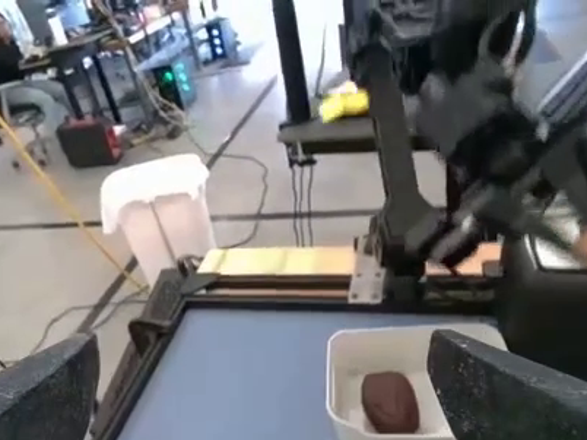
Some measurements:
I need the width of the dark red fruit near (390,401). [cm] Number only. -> 6
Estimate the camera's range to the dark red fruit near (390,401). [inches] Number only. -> 20
